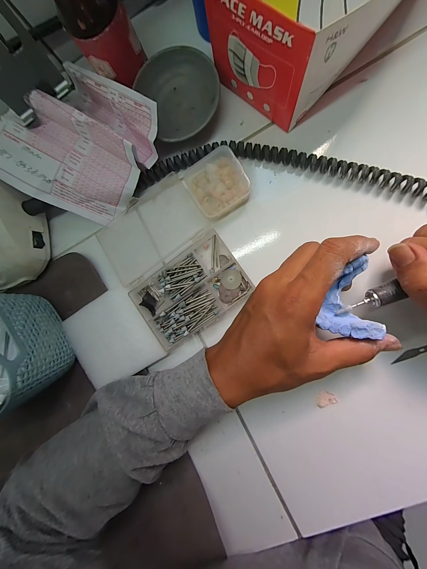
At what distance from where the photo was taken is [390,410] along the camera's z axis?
0.212 metres

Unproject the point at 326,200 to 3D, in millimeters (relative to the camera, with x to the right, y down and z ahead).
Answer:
(117, -87, 220)

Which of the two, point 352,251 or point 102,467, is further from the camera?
point 102,467

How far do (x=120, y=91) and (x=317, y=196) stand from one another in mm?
219

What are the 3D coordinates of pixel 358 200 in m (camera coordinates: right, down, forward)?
(0.145, -0.084, 0.213)

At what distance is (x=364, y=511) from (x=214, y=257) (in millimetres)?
304

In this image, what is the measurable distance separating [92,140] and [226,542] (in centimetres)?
45.7

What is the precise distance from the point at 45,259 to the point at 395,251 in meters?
0.351

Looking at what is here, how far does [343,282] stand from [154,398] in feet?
0.632

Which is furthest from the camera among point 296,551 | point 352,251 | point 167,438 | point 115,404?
point 296,551

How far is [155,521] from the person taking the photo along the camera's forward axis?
236mm

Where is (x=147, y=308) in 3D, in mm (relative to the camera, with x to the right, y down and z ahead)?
(-74, 26, 237)

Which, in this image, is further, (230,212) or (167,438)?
(230,212)

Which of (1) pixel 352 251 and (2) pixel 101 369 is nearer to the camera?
(1) pixel 352 251

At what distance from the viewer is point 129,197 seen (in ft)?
0.776

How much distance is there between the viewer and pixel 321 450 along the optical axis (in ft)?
0.741

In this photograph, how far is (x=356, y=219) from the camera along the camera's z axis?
0.704ft

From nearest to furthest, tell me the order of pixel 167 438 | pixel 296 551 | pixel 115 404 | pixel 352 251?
1. pixel 352 251
2. pixel 167 438
3. pixel 115 404
4. pixel 296 551

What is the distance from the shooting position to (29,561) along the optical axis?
6.37 inches

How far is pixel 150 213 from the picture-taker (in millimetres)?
246

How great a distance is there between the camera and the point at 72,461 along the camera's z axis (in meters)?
0.187

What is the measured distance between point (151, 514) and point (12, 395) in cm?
19.9

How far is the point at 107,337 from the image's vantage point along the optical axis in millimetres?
238
